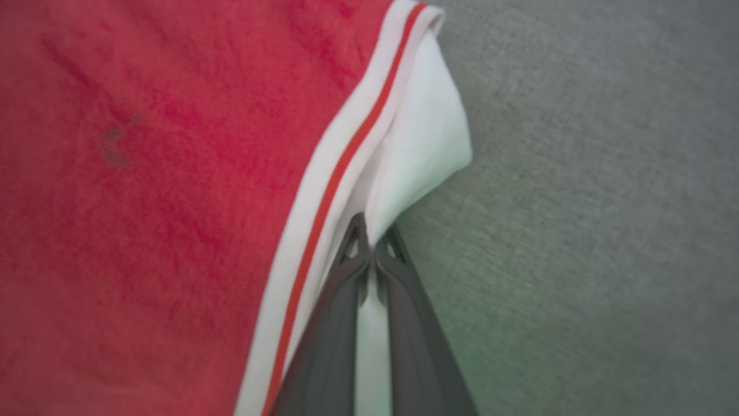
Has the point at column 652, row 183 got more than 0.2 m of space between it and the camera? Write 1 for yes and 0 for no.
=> 0
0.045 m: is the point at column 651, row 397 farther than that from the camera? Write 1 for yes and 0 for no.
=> 1
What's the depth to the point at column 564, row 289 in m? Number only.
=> 0.095
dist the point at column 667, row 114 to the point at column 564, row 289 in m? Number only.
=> 0.072
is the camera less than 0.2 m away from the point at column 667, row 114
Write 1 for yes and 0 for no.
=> 1
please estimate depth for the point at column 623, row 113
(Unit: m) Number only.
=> 0.093
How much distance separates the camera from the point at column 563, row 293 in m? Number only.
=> 0.096
